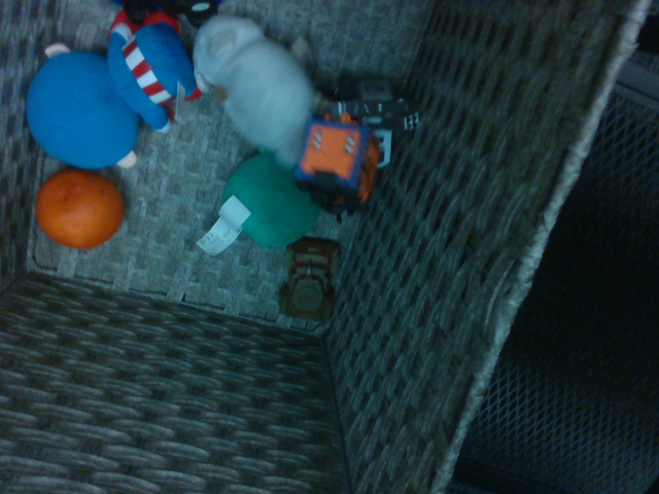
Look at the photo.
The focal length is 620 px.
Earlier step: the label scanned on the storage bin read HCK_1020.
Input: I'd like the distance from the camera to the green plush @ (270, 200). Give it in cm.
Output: 52.0
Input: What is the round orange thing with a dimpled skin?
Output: An orange or mandarin
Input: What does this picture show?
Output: It shows the inside of a grey woven basket holding plush toys, small toy vehicles and a round orange fruit.
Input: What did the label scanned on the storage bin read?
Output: HCK_1020
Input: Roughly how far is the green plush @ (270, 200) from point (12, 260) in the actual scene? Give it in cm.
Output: 22.4
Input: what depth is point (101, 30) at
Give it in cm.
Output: 49.6
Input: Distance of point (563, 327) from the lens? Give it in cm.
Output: 66.1
